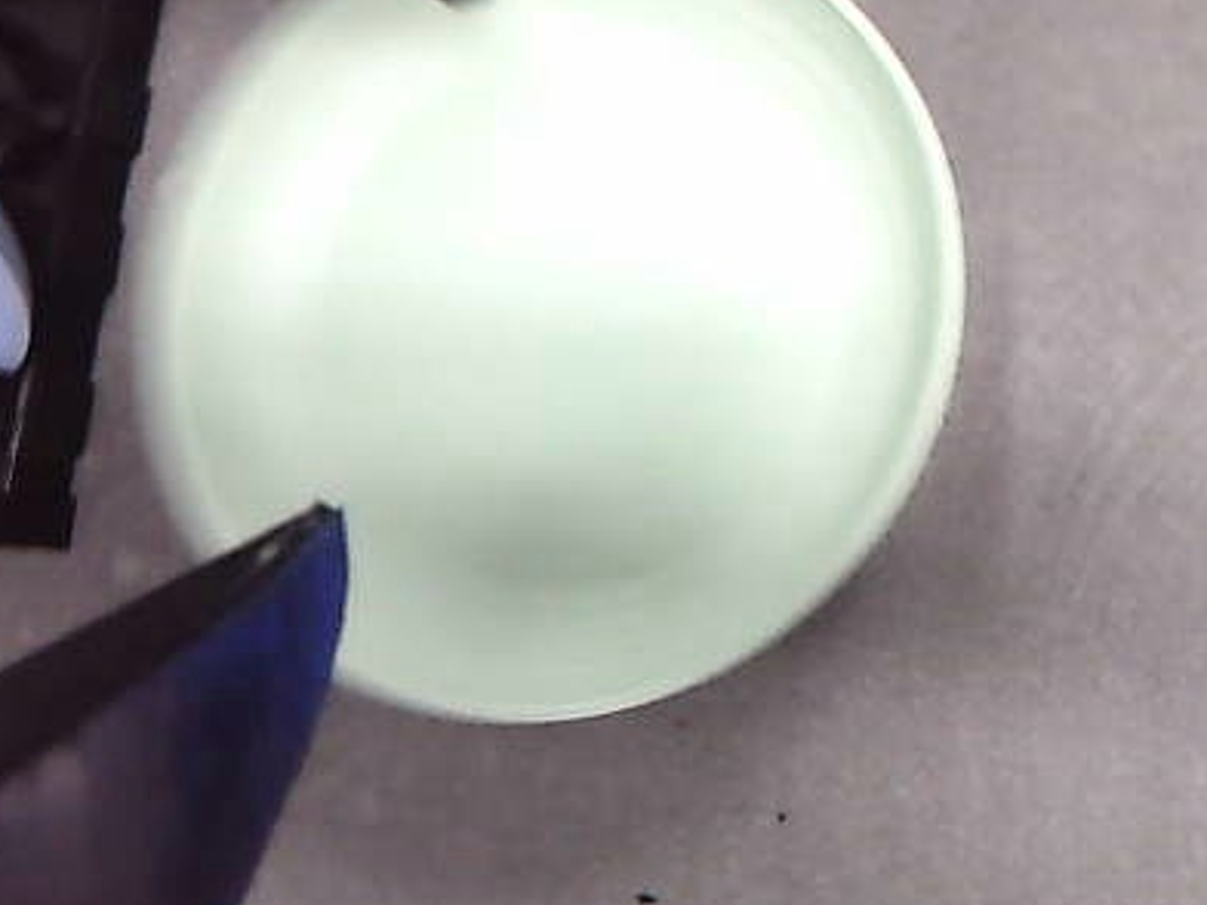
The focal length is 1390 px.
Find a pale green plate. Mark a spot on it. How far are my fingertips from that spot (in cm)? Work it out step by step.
Where the fingertips would meet: at (813, 542), depth ~ 13.3 cm
Pale green plate: at (561, 275), depth ~ 37.3 cm
Forward = object depth - fingertip depth = 37.3 - 13.3 = 24.0 cm
Right of the fingertips ~ -6.8 cm
Down from the fingertips ~ -2.3 cm
Straight-line distance = sqrt(forward**2 + right**2 + down**2) = sqrt(24.0**2 + (-6.8)**2 + (-2.3)**2) = 25.1 cm
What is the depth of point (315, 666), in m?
0.122
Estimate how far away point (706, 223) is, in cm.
36.9
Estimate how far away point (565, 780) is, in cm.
37.0
